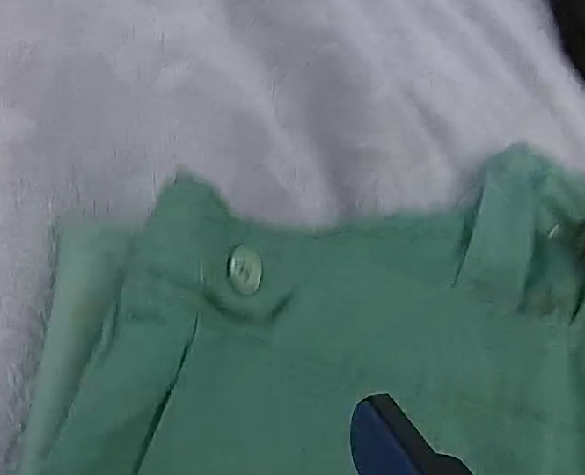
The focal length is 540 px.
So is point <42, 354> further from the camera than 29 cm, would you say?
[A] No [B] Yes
[A] No
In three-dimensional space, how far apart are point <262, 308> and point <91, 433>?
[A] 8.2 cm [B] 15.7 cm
[A] 8.2 cm
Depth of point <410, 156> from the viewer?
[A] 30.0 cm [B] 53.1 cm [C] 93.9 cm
[A] 30.0 cm
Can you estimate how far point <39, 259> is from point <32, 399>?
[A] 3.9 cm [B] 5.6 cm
[B] 5.6 cm
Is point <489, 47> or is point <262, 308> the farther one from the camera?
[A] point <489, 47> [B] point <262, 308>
[A] point <489, 47>
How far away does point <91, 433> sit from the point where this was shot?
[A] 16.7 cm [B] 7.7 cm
[A] 16.7 cm
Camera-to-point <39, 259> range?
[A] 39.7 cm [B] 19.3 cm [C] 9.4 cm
[B] 19.3 cm
